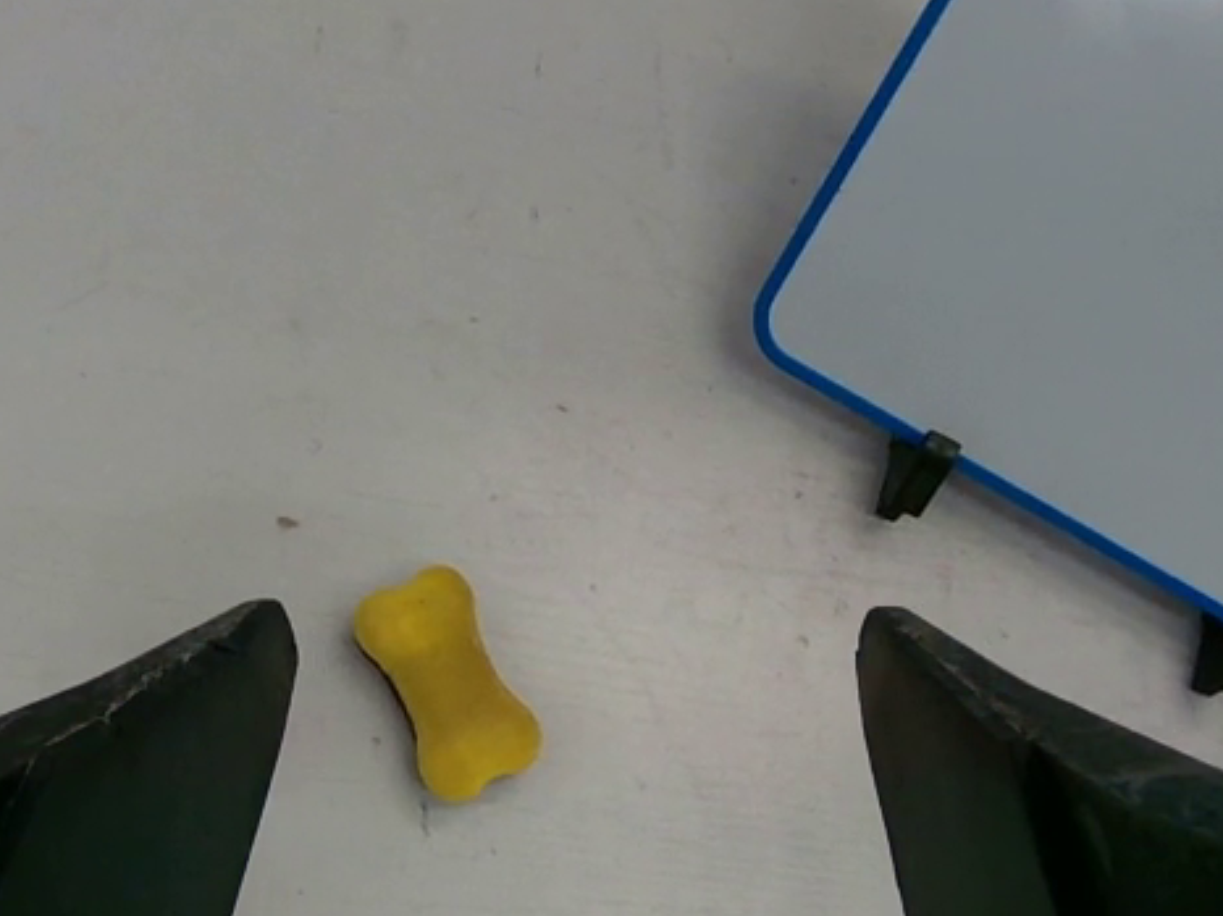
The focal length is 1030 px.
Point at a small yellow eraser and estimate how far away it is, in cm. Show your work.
Position in the image: (413, 631)
Opposite edges: (397, 585), (493, 778)
Apparent size = √((493 − 397)² + (778 − 585)²) = 216 px
Real size ≈ 6.9 cm
Depth = focal length × real size / apparent size = 1030 × 6.9 / 216 = 32.9 cm
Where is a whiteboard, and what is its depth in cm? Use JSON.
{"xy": [1132, 237], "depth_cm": 35.0}
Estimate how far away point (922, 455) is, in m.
0.37
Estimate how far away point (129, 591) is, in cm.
33.6
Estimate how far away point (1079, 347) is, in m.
0.36
